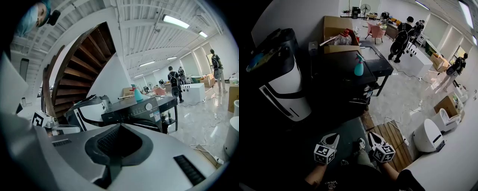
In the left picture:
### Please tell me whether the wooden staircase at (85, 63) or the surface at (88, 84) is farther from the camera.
That's the surface at (88, 84).

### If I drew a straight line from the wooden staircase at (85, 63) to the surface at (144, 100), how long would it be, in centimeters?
About 162.4 cm apart.

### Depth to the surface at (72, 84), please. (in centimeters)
It's about 116.6 cm away.

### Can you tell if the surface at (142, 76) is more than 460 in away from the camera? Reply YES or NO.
NO

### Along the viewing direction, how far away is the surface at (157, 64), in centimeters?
It's roughly 423.7 cm from the lens.

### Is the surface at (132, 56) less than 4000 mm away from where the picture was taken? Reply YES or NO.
YES

